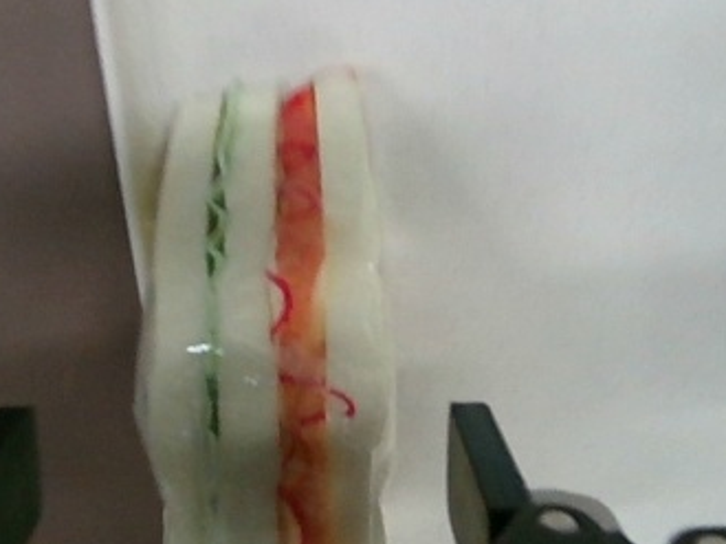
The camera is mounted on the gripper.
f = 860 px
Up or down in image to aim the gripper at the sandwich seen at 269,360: up
